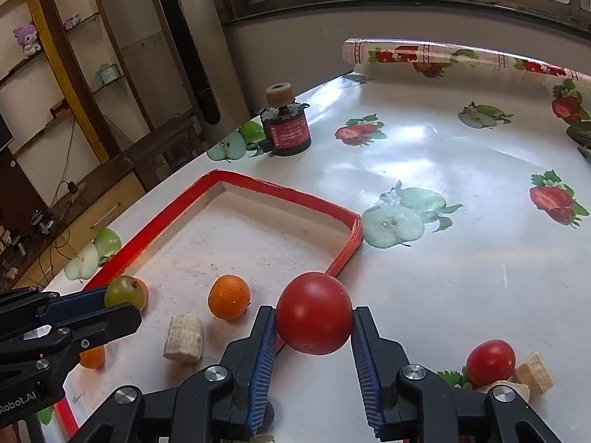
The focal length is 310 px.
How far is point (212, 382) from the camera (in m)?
0.074
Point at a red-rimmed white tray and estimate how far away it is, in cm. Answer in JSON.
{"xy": [263, 231], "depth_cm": 29.7}
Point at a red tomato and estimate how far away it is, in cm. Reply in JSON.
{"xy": [313, 308], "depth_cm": 11.0}
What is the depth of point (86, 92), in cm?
134.5
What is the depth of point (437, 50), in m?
0.392
